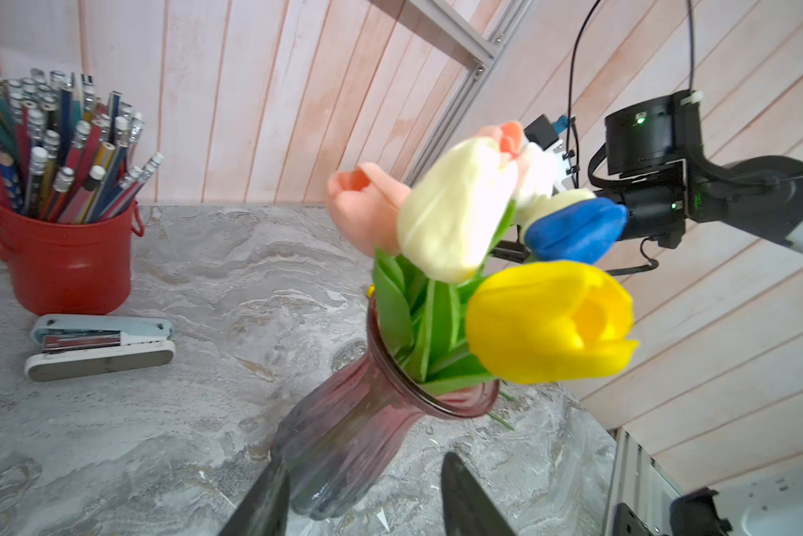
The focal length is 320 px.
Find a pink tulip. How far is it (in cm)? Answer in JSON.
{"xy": [365, 201], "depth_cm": 12.2}
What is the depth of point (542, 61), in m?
0.646
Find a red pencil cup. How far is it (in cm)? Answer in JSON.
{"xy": [70, 273], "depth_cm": 27.3}
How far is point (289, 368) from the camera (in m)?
0.388
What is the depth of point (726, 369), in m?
0.555
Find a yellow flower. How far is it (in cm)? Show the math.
Position in the image: (550, 316)
Opposite edges: (545, 262), (555, 380)
Apparent span = √((555 - 545)² + (380 - 262)²) = 118 px
True span ≈ 3.0 cm
Distance from the camera = focal length · true span / apparent span = 320 · 3.0 / 118 = 8.1 cm
